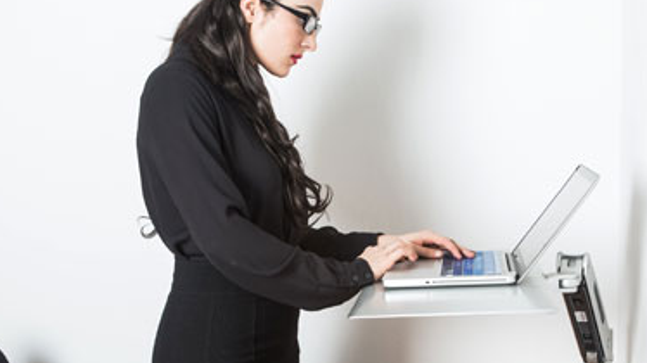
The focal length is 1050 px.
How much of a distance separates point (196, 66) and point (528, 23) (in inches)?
40.4

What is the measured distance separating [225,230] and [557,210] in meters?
0.62

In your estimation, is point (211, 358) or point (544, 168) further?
point (544, 168)

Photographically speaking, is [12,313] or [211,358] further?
[12,313]

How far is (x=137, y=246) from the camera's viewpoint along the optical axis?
284 cm

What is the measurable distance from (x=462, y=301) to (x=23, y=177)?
159 cm

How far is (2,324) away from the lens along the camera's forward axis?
2927mm

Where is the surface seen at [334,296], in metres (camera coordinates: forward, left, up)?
(1.87, -0.02, -0.21)

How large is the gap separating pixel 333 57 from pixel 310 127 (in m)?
0.19

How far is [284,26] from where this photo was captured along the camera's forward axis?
2.00 meters

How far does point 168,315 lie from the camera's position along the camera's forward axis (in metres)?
1.98

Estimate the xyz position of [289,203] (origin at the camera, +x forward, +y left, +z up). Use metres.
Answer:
(2.06, 0.07, -0.04)

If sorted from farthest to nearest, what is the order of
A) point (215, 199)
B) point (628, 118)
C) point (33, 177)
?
point (33, 177)
point (628, 118)
point (215, 199)

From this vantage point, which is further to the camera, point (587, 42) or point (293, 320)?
point (587, 42)

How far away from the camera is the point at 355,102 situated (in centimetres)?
271

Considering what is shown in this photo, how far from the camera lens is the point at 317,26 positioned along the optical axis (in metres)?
2.03

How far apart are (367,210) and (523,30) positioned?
1.99 feet

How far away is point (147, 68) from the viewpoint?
2.79 m

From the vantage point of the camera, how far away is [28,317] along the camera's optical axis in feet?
9.56

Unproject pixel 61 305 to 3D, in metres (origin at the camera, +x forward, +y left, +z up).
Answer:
(2.90, 0.72, -0.34)

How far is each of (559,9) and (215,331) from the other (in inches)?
48.9

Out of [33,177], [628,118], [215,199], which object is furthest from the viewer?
[33,177]

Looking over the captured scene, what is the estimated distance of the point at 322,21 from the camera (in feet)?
8.80
